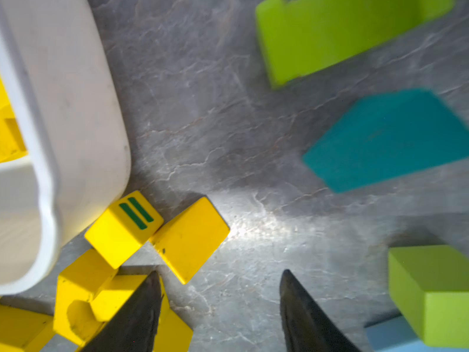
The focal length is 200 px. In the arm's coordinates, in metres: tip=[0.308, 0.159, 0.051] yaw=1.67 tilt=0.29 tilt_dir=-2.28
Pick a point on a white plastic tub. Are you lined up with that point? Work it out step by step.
White plastic tub: pixel (12, 210)
Spot straight below the gripper: (231, 235)
Error right in the image ≈ -0.185 m
Error up in the image ≈ 0.000 m
Image right, in the arm's axes = (cos(yaw), sin(yaw)) = (cos(1.67), sin(1.67)) = (-0.099, 0.995)
Image up, in the arm's axes = (-sin(yaw), cos(yaw)) = (-0.995, -0.099)
Move = error right × image right + error up × image up = -0.185 × (-0.099, 0.995) + 0.000 × (-0.995, -0.099) = (0.018, -0.184) m
Target = tip + move = (0.308, 0.159) + (0.018, -0.184) = (0.326, -0.025) m
Distance to move = √(0.018² + (-0.184)²) = 0.185 m
Lined up (within 0.02 m)? 0.185 ≥ 0.02, so no
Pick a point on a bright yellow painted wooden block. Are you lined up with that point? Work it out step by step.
Bright yellow painted wooden block: pixel (8, 329)
Spot straight below the gripper: (231, 235)
Error right in the image ≈ -0.210 m
Error up in the image ≈ -0.113 m
Image right, in the arm's axes = (cos(yaw), sin(yaw)) = (cos(1.67), sin(1.67)) = (-0.099, 0.995)
Image up, in the arm's axes = (-sin(yaw), cos(yaw)) = (-0.995, -0.099)
Move = error right × image right + error up × image up = -0.210 × (-0.099, 0.995) + (-0.113) × (-0.995, -0.099) = (0.133, -0.198) m
Target = tip + move = (0.308, 0.159) + (0.133, -0.198) = (0.441, -0.039) m
Distance to move = √(0.133² + (-0.198)²) = 0.239 m
Lined up (within 0.02 m)? 0.239 ≥ 0.02, so no
